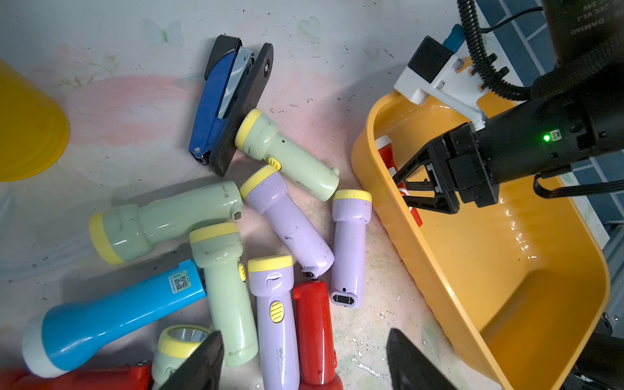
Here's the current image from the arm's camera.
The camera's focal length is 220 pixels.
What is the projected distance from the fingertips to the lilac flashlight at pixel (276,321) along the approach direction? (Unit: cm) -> It's 7.5 cm.
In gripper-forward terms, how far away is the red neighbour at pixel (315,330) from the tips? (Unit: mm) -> 79 mm or so.
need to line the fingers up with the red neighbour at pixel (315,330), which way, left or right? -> Right.
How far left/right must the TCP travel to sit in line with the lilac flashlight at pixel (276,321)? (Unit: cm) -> Best guess: 2.6 cm left.
